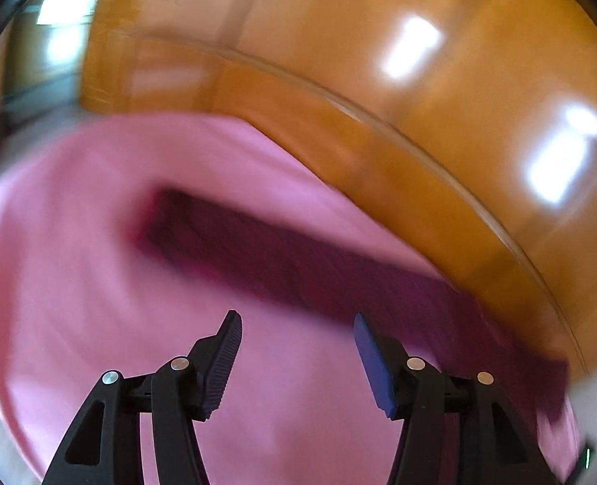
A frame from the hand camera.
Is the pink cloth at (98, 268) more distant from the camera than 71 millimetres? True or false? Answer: true
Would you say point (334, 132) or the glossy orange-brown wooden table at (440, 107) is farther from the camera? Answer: Point (334, 132) is more distant.
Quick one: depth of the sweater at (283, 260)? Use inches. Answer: Its depth is about 11.1 inches.
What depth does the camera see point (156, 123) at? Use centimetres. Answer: About 35.8 centimetres.
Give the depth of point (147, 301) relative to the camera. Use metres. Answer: It's roughly 0.185 metres from the lens.
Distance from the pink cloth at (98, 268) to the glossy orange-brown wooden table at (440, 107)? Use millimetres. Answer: Close to 473 millimetres.
